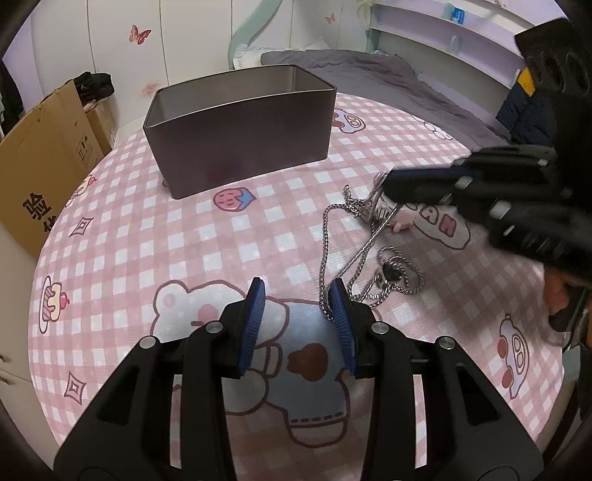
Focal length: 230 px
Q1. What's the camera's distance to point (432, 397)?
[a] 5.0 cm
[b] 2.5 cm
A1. a

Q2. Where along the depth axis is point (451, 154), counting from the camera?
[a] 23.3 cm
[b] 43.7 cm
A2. a

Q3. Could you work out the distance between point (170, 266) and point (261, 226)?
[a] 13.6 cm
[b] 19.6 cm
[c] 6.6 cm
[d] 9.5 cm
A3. c

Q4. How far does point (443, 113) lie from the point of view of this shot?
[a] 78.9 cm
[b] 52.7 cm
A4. a

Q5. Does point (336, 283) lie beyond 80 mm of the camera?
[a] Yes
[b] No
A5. a

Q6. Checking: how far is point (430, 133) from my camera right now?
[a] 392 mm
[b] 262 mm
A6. b

